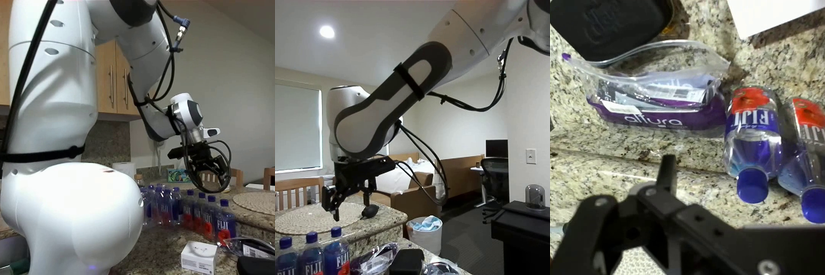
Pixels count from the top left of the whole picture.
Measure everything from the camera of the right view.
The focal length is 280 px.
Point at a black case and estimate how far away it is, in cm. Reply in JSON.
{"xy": [608, 27], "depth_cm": 32.1}
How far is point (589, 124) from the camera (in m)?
0.488
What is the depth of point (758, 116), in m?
0.323
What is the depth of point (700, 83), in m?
0.377
